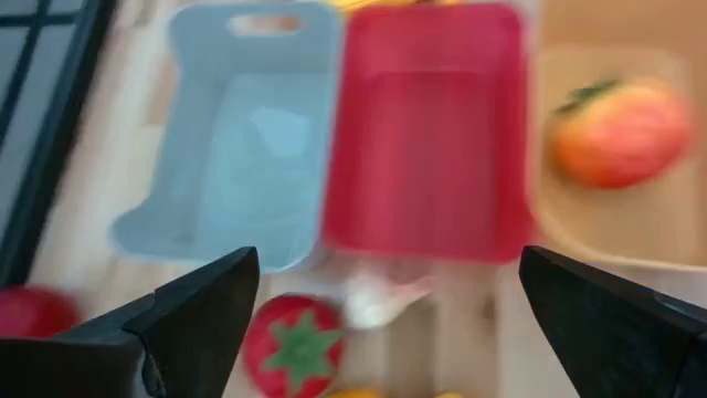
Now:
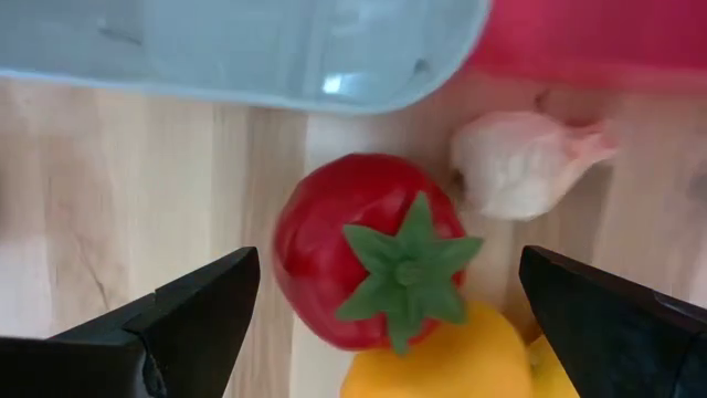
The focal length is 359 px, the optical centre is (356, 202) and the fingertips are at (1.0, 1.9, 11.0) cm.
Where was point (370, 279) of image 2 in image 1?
[279, 350]
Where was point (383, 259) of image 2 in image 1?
[286, 340]
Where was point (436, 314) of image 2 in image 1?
[315, 371]
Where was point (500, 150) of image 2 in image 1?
[354, 290]
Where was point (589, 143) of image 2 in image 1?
[409, 287]
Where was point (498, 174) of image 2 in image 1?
[355, 303]
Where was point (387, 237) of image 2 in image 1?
[288, 329]
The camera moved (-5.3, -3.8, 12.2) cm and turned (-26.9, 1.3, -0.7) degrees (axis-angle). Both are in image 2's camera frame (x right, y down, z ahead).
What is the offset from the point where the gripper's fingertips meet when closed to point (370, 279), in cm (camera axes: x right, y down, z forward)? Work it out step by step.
Match in image 1: (279, 350)
Lens distortion: small
Corrected for the turn = (279, 350) rotated by (26.9, -1.3, 0.7) degrees = (276, 173)
Disparity in y = 173 - 279 = -106 px
Pixels from centre = 173 - 202 = -29 px
Depth = (focal length · move down - pixels from centre · move ahead) / disparity = (359 · (-3.8) - (-29) · 12.2) / (-106) = (-1364.2 - (-353.8)) / (-106) = -1010.4 / (-106) = 9.5 cm
Right of the camera = (x - centre x) · depth / focal length = (370 - 356) · 9.5 / 359 = 0.4 cm
Down from the camera = (y - centre y) · depth / focal length = (279 - 202) · 9.5 / 359 = 2.0 cm
From the fingertips = (right, down, depth) - fingertips = (0.4, 2.0, 9.5) - (1.0, 1.9, 11.0) = (-0.6, 0.1, -1.5) cm
Between the fingers? yes
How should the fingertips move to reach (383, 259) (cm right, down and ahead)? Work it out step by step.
Match in image 1: (286, 340)
Lens distortion: small
Corrected for the turn = (286, 340) rotated by (26.9, -1.3, 0.7) degrees = (281, 164)
Disparity in x = 281 - 383 = -102 px
Pixels from centre = 281 - 356 = -75 px
Depth = (focal length · move right - pixels from centre · move ahead) / disparity = (359 · (-5.3) - (-75) · 12.2) / (-102) = (-1902.7 - (-915)) / (-102) = -987.7 / (-102) = 9.7 cm
Right of the camera = (x - centre x) · depth / focal length = (383 - 356) · 9.7 / 359 = 0.7 cm
Down from the camera = (y - centre y) · depth / focal length = (259 - 202) · 9.7 / 359 = 1.5 cm
From the fingertips = (right, down, depth) - fingertips = (0.7, 1.5, 9.7) - (1.0, 1.9, 11.0) = (-0.3, -0.4, -1.3) cm
Between the fingers? yes
